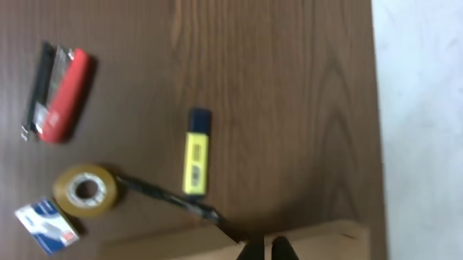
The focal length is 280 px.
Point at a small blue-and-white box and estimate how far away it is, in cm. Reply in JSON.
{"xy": [44, 225], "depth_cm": 27.8}
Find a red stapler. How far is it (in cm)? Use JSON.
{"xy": [61, 96], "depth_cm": 27.9}
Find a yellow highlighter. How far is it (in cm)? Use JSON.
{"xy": [194, 161], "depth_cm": 34.4}
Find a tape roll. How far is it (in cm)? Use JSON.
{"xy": [88, 190], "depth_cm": 30.4}
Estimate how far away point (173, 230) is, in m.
0.347
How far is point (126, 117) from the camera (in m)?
0.324
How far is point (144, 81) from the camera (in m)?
0.333
